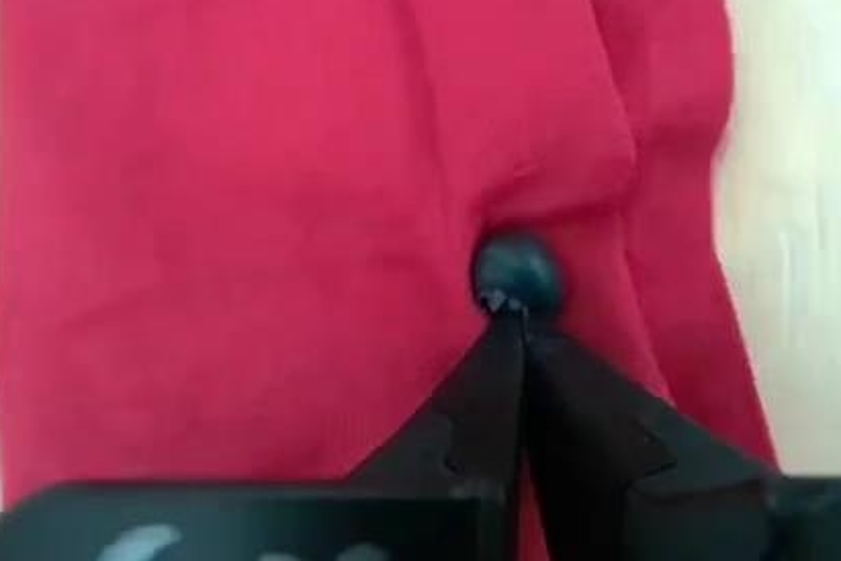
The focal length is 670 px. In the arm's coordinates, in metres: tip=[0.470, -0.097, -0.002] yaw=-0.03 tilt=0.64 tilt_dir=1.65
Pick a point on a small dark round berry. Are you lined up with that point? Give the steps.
Small dark round berry: pixel (514, 275)
Where the gripper would land if lowered vertically: (516, 350)
Offset right in the image ≈ 0.000 m
Offset up in the image ≈ 0.012 m
Image right, in the arm's axes = (cos(yaw), sin(yaw)) = (cos(-0.03), sin(-0.03)) = (1.000, -0.030)
Image up, in the arm's axes = (-sin(yaw), cos(yaw)) = (0.030, 1.000)
Move = offset right × image right + offset up × image up = 0.000 × (1.000, -0.030) + 0.012 × (0.030, 1.000) = (0.000, 0.012) m
New position = tip + move = (0.470, -0.097) + (0.000, 0.012) = (0.470, -0.085) m
Length of the move = √(0.000² + 0.012²) = 0.012 m
Lined up (within 0.02 m)? 0.012 < 0.02, so yes
